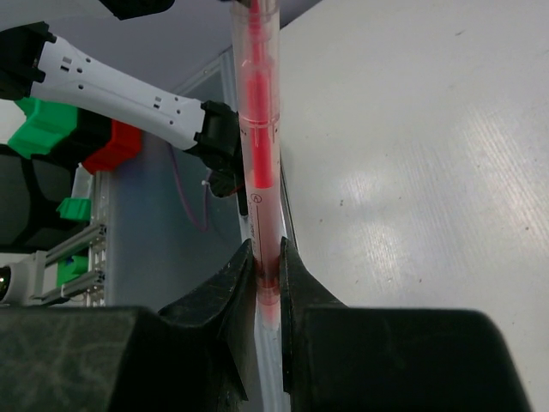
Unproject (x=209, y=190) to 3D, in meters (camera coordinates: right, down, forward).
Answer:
(-0.139, -0.026, 0.658)

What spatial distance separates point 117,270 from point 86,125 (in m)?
0.329

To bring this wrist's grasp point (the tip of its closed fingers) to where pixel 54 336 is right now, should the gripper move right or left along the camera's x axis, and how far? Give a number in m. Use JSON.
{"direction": "left", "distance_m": 0.017}

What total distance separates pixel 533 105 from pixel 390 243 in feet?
0.753

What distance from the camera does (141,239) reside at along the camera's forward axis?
749 mm

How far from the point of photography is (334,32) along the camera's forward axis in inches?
23.07

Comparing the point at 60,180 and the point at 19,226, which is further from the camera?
the point at 60,180

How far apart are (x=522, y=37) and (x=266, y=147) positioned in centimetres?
48.5

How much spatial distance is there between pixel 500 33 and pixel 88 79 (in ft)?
1.677

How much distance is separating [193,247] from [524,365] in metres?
0.522

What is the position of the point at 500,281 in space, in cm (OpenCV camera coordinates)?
(23.8, 8.4, 36.2)

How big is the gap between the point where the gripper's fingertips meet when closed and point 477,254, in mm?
329

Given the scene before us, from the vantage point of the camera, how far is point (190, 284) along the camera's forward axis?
2.052 feet

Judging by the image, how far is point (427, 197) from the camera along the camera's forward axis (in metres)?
0.428

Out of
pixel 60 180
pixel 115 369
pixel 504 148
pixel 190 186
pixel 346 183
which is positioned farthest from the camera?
pixel 60 180

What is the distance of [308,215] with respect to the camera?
0.522 meters

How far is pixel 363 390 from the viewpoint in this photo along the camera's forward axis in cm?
3.0

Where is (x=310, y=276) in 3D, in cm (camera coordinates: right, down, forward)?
(0.9, 2.1, 9.9)

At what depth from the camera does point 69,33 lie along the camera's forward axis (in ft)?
2.110

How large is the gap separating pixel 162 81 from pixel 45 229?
926 mm

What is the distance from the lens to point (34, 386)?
0.030 meters

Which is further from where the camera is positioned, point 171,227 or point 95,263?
point 95,263

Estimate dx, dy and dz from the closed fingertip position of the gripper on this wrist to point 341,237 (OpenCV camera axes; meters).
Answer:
(0.092, 0.028, 0.332)

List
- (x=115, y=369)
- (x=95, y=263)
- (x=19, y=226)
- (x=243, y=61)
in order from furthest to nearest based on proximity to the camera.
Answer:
(x=19, y=226) > (x=95, y=263) > (x=243, y=61) > (x=115, y=369)

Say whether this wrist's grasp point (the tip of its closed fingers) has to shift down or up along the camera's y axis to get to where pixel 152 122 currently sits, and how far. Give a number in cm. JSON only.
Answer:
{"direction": "up", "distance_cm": 12.5}

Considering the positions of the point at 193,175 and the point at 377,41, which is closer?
the point at 377,41

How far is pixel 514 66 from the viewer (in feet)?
1.342
